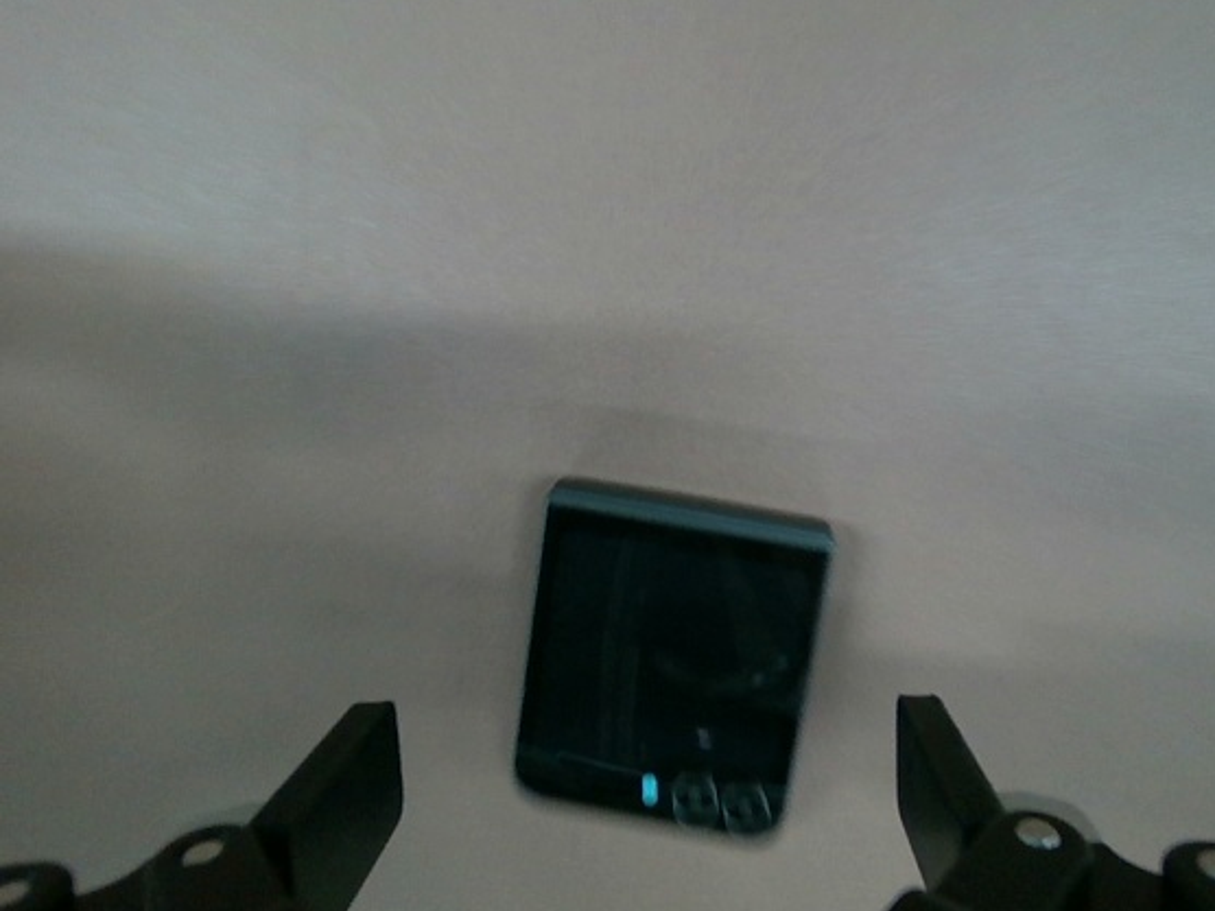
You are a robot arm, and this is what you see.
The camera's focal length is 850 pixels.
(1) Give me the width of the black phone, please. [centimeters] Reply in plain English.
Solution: The black phone measures 6.8 cm across.
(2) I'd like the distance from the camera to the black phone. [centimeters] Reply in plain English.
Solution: The black phone sits 20.5 cm from the camera.
